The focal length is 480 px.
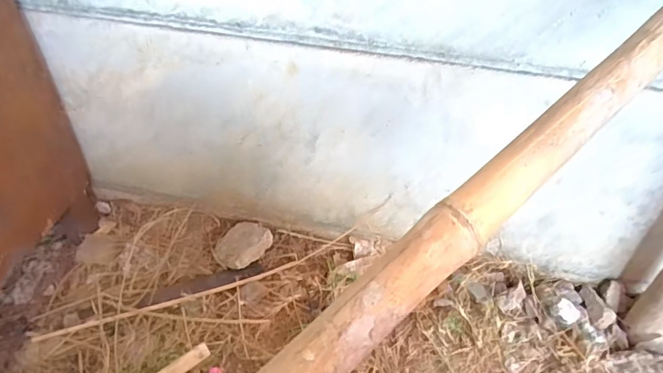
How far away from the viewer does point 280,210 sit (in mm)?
972

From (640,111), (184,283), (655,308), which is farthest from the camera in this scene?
(184,283)

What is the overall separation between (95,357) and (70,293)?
16.3 cm

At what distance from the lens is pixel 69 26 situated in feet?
2.59

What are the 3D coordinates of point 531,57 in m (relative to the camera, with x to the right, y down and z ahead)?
(0.267, -0.171, 0.638)

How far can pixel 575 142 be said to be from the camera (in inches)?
12.85

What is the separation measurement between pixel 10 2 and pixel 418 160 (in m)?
0.69

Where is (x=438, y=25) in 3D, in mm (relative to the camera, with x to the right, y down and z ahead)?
(142, -214, 636)

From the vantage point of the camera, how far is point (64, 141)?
897mm

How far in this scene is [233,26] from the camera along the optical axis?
0.71 metres

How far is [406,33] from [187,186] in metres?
0.54

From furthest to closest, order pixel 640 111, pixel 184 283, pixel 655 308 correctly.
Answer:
pixel 184 283
pixel 655 308
pixel 640 111

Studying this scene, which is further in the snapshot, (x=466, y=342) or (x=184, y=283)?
(x=184, y=283)

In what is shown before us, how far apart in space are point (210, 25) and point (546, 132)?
1.827ft

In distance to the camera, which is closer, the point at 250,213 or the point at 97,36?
the point at 97,36

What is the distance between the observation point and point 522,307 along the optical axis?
863 millimetres

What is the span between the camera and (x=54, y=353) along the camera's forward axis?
31.86 inches

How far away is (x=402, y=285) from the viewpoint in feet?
0.92

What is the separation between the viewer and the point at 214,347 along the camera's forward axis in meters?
0.81

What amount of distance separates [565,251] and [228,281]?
0.62m

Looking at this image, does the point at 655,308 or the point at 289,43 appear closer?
the point at 289,43

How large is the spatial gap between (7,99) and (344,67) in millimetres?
521

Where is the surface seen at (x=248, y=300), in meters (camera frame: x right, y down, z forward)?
(-0.152, 0.210, 0.880)
